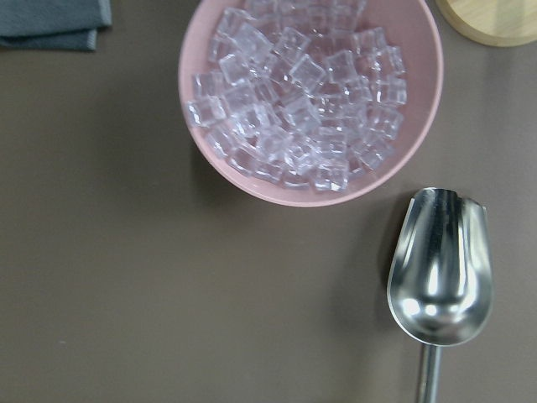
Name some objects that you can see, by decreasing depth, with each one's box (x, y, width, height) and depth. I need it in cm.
- dark gray cloth: [0, 0, 112, 50], 38.8 cm
- metal scoop: [388, 188, 105, 215], 37.5 cm
- clear plastic ice cube: [289, 55, 37, 39], 36.4 cm
- clear plastic ice cube: [325, 50, 33, 35], 36.1 cm
- clear plastic ice cube: [273, 26, 37, 38], 36.0 cm
- clear plastic ice cube: [256, 127, 36, 34], 35.9 cm
- clear plastic ice cube: [222, 82, 36, 33], 35.5 cm
- clear plastic ice cube: [232, 23, 41, 40], 35.1 cm
- clear plastic ice cube: [228, 144, 32, 32], 35.0 cm
- clear plastic ice cube: [218, 52, 34, 33], 34.9 cm
- clear plastic ice cube: [311, 158, 38, 33], 34.8 cm
- clear plastic ice cube: [372, 76, 35, 30], 34.6 cm
- clear plastic ice cube: [352, 27, 35, 28], 34.6 cm
- clear plastic ice cube: [205, 124, 32, 35], 34.2 cm
- clear plastic ice cube: [216, 8, 35, 29], 34.0 cm
- clear plastic ice cube: [192, 71, 33, 27], 33.8 cm
- clear plastic ice cube: [186, 97, 40, 31], 33.2 cm
- pink bowl: [179, 0, 264, 207], 32.6 cm

